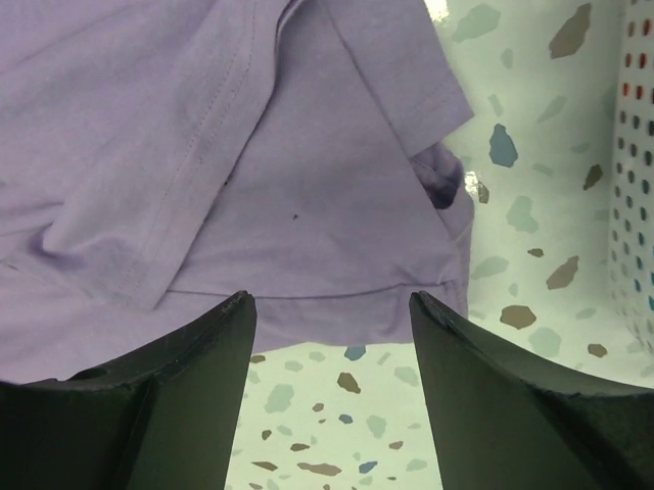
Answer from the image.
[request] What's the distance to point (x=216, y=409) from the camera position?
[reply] about 10.1 centimeters
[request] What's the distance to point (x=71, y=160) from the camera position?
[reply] about 19.4 centimeters
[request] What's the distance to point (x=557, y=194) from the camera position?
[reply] about 20.1 centimeters
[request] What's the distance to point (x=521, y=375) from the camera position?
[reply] about 7.2 centimeters
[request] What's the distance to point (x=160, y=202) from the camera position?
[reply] about 20.2 centimeters
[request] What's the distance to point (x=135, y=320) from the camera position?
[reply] about 23.1 centimeters
